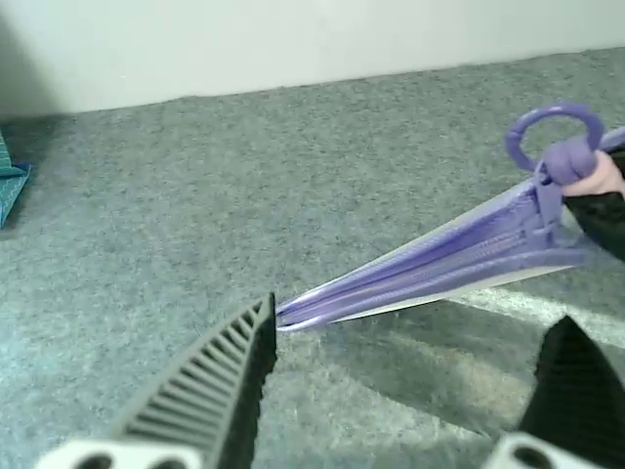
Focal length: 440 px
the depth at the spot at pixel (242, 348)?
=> 105 millimetres
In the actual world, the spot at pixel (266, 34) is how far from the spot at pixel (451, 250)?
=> 374 millimetres
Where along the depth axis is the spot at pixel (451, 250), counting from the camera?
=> 160 millimetres
